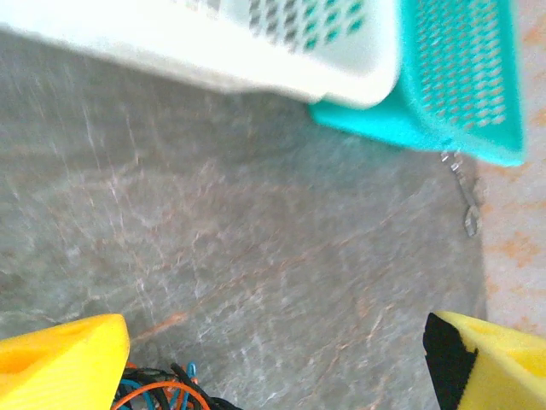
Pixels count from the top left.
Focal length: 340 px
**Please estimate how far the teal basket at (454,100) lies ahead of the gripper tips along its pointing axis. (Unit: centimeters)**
The teal basket at (454,100): 33 cm.

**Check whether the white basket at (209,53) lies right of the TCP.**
Nope

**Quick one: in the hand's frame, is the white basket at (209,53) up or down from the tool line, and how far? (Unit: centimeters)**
Move 7 cm up.

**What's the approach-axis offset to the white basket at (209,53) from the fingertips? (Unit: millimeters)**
43 mm in the pointing direction.

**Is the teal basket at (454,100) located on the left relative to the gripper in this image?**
Nope

